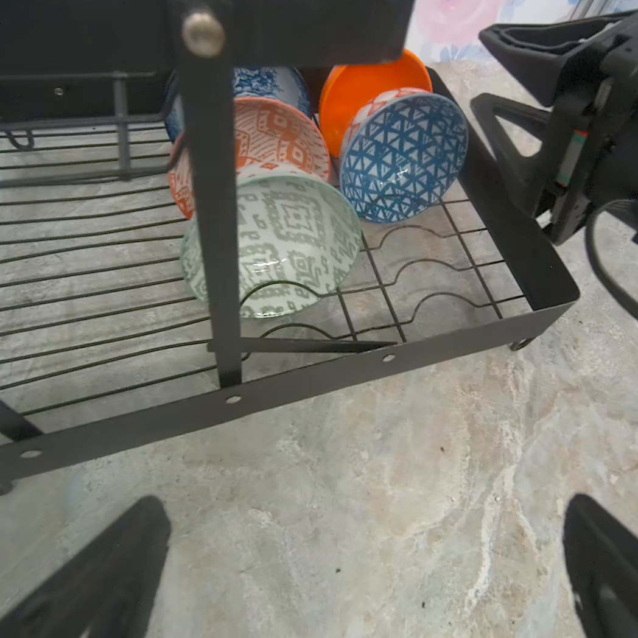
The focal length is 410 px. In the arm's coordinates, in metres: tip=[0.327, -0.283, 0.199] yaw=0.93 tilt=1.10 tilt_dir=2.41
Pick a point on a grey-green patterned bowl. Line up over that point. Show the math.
Grey-green patterned bowl: at (299, 238)
Where the gripper would land: (304, 571)
Gap right in the image: about -0.022 m
Gap up in the image: about 0.204 m
Image right, in the arm's axes = (cos(yaw), sin(yaw)) = (cos(0.93), sin(0.93)) = (0.598, 0.802)
Image up, in the arm's axes = (-sin(yaw), cos(yaw)) = (-0.802, 0.598)
Move = gap right * image right + gap up * image up = -0.022 * (0.598, 0.802) + 0.204 * (-0.802, 0.598) = (-0.177, 0.104) m
New position = tip + move = (0.327, -0.283) + (-0.177, 0.104) = (0.150, -0.179) m
Distance to move = sqrt((-0.177)^2 + 0.104^2) = 0.205 m
Lined up already (within 0.02 m)? 0.205 >= 0.02, so no
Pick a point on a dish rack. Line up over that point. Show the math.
Dish rack: at (52, 352)
Where the gripper would land: (304, 571)
Gap right in the image: about -0.179 m
Gap up in the image: about 0.116 m
Image right, in the arm's axes = (cos(yaw), sin(yaw)) = (cos(0.93), sin(0.93)) = (0.598, 0.802)
Image up, in the arm's axes = (-sin(yaw), cos(yaw)) = (-0.802, 0.598)
Move = gap right * image right + gap up * image up = -0.179 * (0.598, 0.802) + 0.116 * (-0.802, 0.598) = (-0.200, -0.074) m
New position = tip + move = (0.327, -0.283) + (-0.200, -0.074) = (0.127, -0.357) m
Distance to move = sqrt((-0.200)^2 + (-0.074)^2) = 0.213 m
Lined up already (within 0.02 m)? 0.213 >= 0.02, so no
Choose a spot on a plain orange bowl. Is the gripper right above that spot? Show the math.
Plain orange bowl: at (336, 116)
Where the gripper would land: (304, 571)
Gap right in the image: about 0.000 m
Gap up in the image: about 0.328 m
Image right, in the arm's axes = (cos(yaw), sin(yaw)) = (cos(0.93), sin(0.93)) = (0.598, 0.802)
Image up, in the arm's axes = (-sin(yaw), cos(yaw)) = (-0.802, 0.598)
Move = gap right * image right + gap up * image up = 0.000 * (0.598, 0.802) + 0.328 * (-0.802, 0.598) = (-0.263, 0.196) m
New position = tip + move = (0.327, -0.283) + (-0.263, 0.196) = (0.064, -0.087) m
Distance to move = sqrt((-0.263)^2 + 0.196^2) = 0.328 m
Lined up (within 0.02 m)? 0.328 >= 0.02, so no
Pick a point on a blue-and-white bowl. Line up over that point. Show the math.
Blue-and-white bowl: at (405, 154)
Where the gripper would land: (304, 571)
Gap right in the image: about 0.062 m
Gap up in the image: about 0.282 m
Image right, in the arm's axes = (cos(yaw), sin(yaw)) = (cos(0.93), sin(0.93)) = (0.598, 0.802)
Image up, in the arm's axes = (-sin(yaw), cos(yaw)) = (-0.802, 0.598)
Move = gap right * image right + gap up * image up = 0.062 * (0.598, 0.802) + 0.282 * (-0.802, 0.598) = (-0.189, 0.218) m
New position = tip + move = (0.327, -0.283) + (-0.189, 0.218) = (0.138, -0.065) m
Distance to move = sqrt((-0.189)^2 + 0.218^2) = 0.289 m
Lined up already (within 0.02 m)? 0.289 >= 0.02, so no
